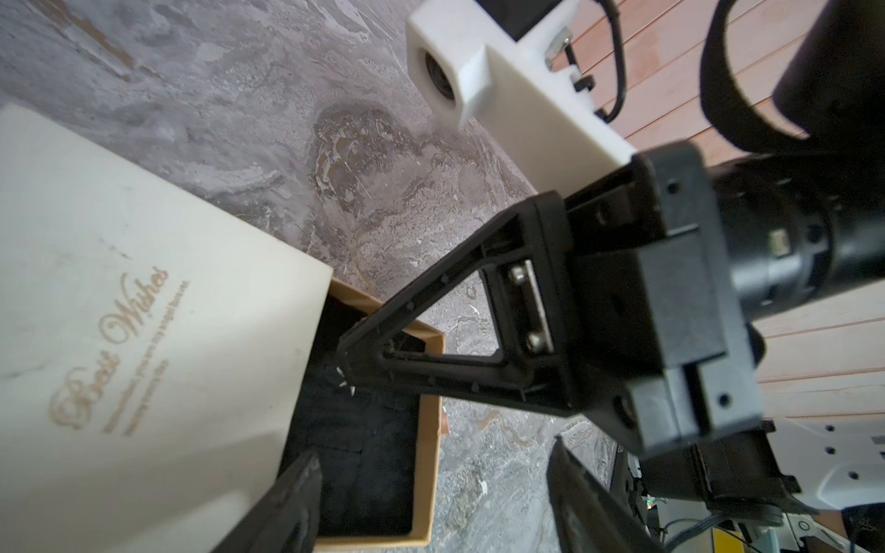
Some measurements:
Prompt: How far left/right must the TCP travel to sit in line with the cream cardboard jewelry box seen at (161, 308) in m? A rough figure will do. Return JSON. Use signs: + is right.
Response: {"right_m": -0.08}

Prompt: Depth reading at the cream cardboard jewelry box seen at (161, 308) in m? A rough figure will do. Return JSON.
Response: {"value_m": 0.09}

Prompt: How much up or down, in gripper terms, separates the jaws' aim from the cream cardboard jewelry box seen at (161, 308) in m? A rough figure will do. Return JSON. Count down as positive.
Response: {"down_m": -0.04}

